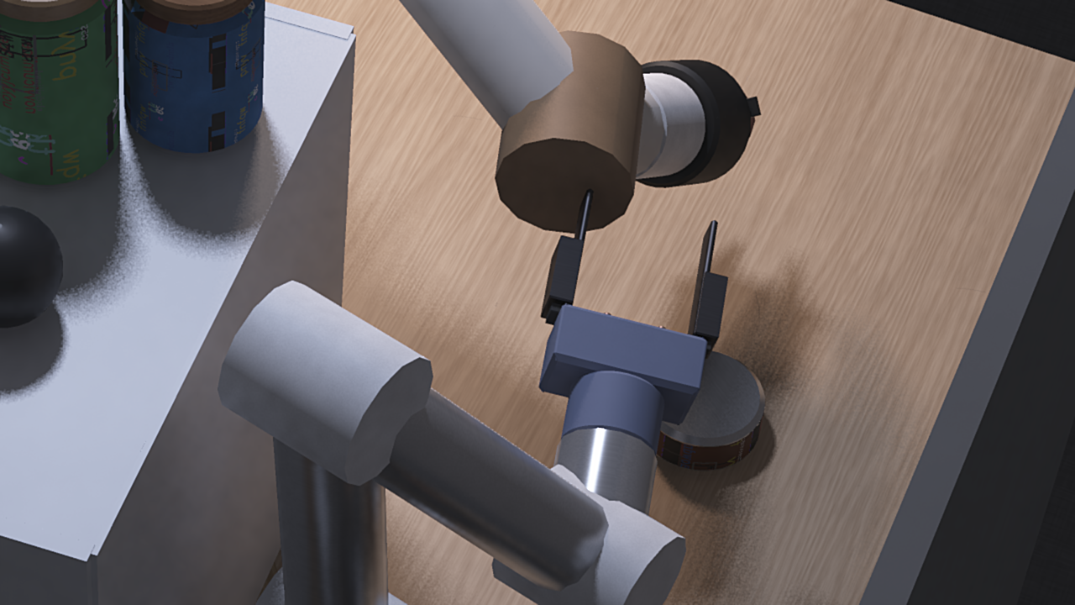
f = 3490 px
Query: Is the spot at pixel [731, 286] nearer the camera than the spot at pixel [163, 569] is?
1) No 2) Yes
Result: 1)
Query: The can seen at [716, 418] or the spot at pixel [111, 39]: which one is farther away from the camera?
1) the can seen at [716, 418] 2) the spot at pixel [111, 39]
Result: 1)
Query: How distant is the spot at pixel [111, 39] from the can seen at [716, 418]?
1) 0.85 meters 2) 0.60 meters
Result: 2)
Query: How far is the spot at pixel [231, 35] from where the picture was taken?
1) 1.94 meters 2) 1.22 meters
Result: 1)
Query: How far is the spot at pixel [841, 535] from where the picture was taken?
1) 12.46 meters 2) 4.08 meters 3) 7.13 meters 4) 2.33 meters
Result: 4)
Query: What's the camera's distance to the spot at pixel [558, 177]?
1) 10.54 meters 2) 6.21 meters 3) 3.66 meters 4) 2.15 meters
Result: 4)
